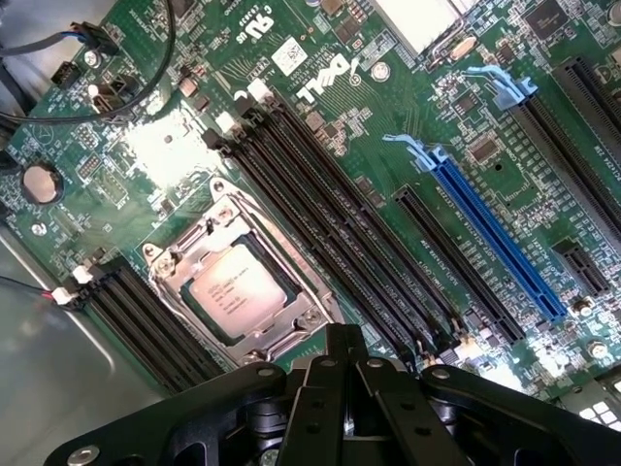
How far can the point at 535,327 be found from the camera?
0.182 meters

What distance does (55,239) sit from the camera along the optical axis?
21.9cm

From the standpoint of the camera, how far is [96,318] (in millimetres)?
223

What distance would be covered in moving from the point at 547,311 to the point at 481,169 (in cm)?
7.0

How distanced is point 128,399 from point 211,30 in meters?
0.203

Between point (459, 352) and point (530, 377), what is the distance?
4.7cm

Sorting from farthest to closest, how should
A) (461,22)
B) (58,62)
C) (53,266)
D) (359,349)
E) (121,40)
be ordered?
(53,266) → (58,62) → (121,40) → (461,22) → (359,349)

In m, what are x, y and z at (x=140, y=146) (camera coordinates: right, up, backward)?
(-0.087, 0.047, -0.196)

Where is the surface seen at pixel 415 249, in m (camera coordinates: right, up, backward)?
(0.051, -0.006, -0.183)

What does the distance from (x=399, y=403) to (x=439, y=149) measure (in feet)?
0.346

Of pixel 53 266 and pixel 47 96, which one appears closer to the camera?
pixel 47 96

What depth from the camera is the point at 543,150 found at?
15.9 cm

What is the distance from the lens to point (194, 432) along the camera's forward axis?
8.6 cm

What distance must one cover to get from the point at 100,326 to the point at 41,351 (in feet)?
0.105

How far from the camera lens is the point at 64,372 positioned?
0.201m

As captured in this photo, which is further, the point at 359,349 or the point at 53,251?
the point at 53,251

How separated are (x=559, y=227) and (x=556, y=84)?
6.1 centimetres

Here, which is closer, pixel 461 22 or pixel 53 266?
pixel 461 22

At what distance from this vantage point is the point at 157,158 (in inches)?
7.70

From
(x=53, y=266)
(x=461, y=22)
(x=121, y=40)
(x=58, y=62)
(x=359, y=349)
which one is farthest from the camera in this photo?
(x=53, y=266)

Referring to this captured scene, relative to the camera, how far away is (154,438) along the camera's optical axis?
0.255 ft

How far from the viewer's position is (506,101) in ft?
0.498

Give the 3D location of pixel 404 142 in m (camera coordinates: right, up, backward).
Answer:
(0.042, 0.043, -0.172)
